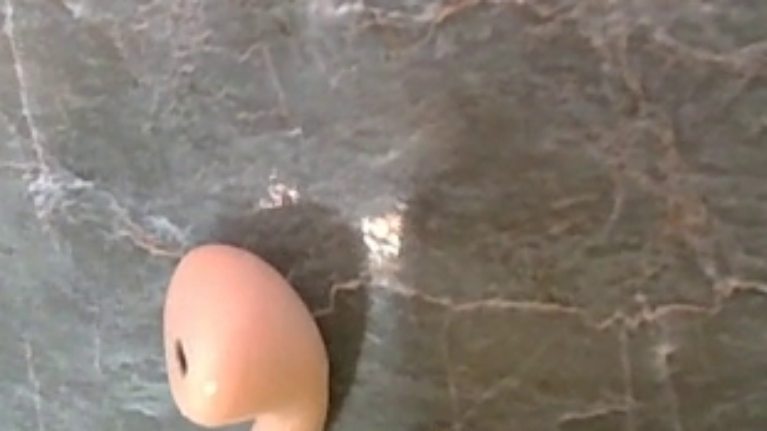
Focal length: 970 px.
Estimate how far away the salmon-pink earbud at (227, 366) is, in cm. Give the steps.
Actual size ≈ 1.4 cm
Edges: (171, 389), (320, 329)
Apparent size = sqrt((320 - 171)^2 + (389 - 329)^2) = 161 px
Distance from the camera = focal length * actual size / apparent size = 970 * 1.4 / 161 = 8.4 cm
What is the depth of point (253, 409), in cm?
8.7
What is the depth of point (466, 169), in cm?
8.3
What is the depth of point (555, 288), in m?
0.083
